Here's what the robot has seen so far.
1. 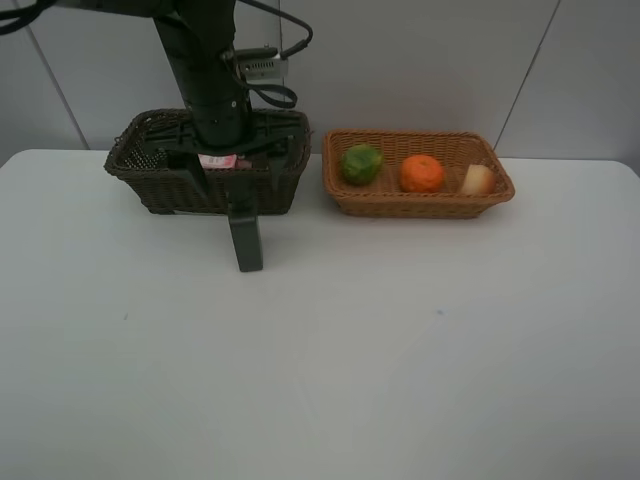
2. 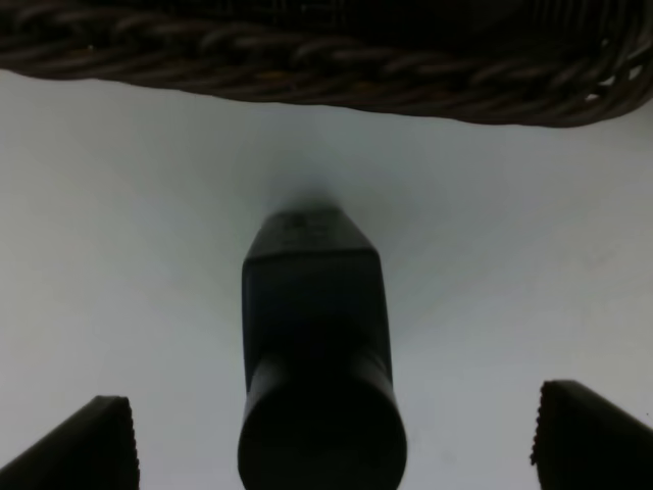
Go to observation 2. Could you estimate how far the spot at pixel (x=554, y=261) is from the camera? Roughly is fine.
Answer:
0.24 m
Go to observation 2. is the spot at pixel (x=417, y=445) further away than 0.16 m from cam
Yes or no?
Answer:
Yes
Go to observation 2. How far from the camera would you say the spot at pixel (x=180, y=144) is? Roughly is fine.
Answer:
0.22 m
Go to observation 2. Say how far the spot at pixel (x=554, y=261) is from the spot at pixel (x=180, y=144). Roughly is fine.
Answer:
0.14 m
